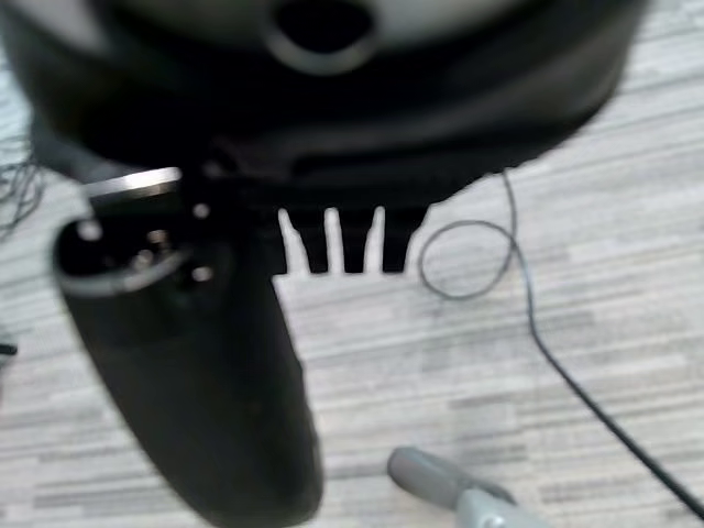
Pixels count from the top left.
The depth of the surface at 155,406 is 62 millimetres.
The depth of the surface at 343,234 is 129 millimetres.
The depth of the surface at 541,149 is 57 millimetres.
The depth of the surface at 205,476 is 71 millimetres.
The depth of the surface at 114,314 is 52 millimetres.
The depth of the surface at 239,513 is 77 millimetres.
